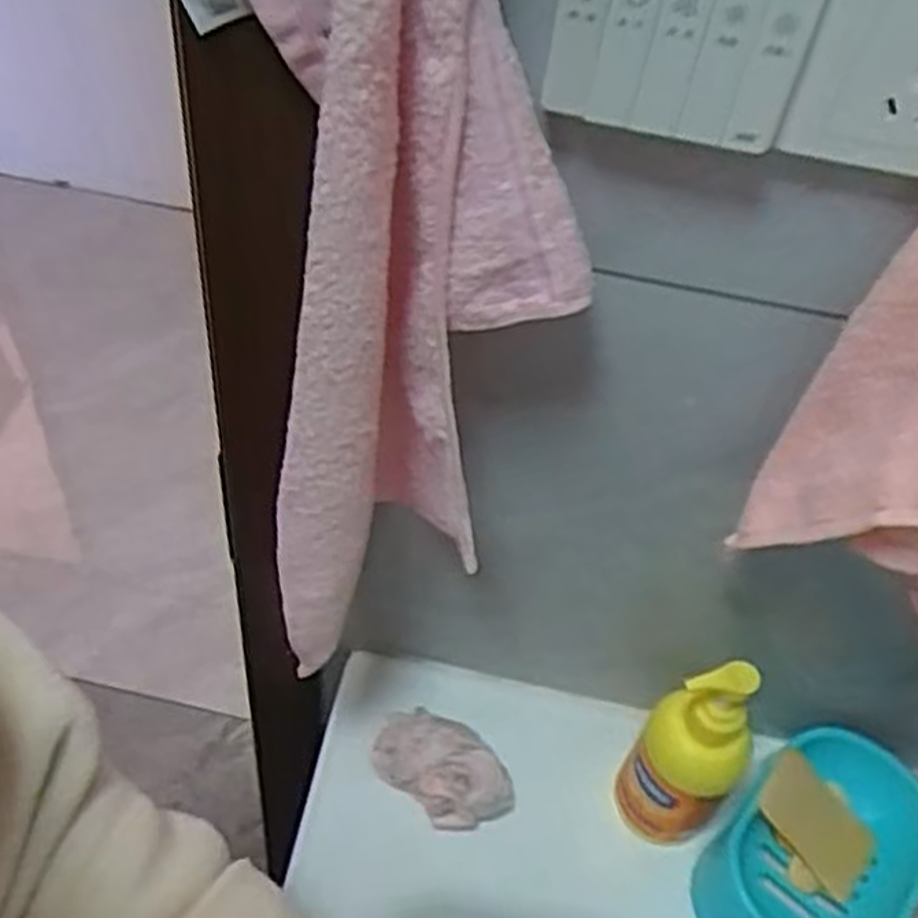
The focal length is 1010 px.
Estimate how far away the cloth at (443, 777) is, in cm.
66.3
